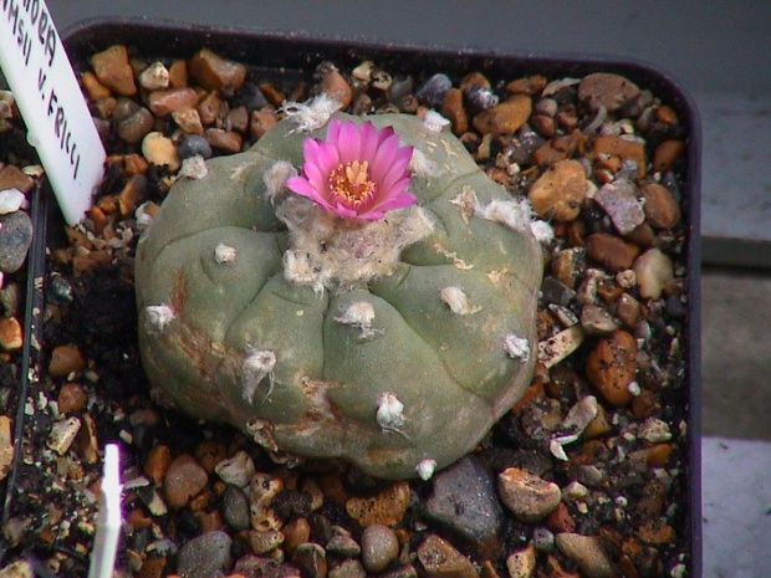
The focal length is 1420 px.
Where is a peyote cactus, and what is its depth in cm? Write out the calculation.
Location: (341, 300)
Edges: (136, 285), (531, 315)
Apparent size = sqrt((531 - 136)**2 + (315 - 285)**2) = 396 px
Real size ~ 7.5 cm
Distance from the camera = focal length * real size / apparent size = 1420 * 7.5 / 396 = 26.9 cm
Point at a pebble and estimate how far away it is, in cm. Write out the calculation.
Location: (468, 505)
Edges: (450, 466), (490, 556)
Apparent size = sqrt((490 - 450)**2 + (556 - 466)**2) = 98 px
Real size ~ 2.0 cm
Distance from the camera = focal length * real size / apparent size = 1420 * 2.0 / 98 = 29.0 cm
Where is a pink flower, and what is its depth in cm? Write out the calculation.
Location: (356, 172)
Edges: (289, 178), (409, 174)
Apparent size = sqrt((409 - 289)**2 + (178 - 174)**2) = 120 px
Real size ~ 2.3 cm
Distance from the camera = focal length * real size / apparent size = 1420 * 2.3 / 120 = 27.2 cm
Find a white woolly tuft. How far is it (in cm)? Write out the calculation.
Location: (311, 112)
Edges: (289, 117), (341, 105)
Apparent size = sqrt((341 - 289)**2 + (117 - 105)**2) = 53 px
Real size ~ 1.1 cm
Distance from the camera = focal length * real size / apparent size = 1420 * 1.1 / 53 = 29.5 cm
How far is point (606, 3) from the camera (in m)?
0.370
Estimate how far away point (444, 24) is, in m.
0.377
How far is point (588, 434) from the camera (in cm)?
31.0
